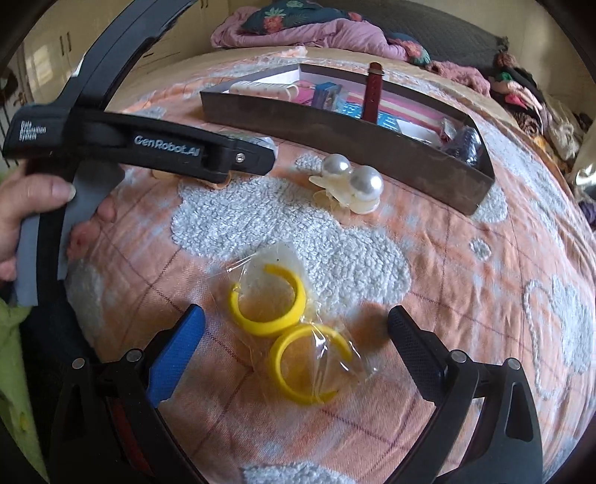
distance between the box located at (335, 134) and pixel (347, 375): 0.17 m.
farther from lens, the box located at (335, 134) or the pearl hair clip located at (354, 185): The box.
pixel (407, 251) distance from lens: 0.13 m.
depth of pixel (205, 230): 0.14 m.
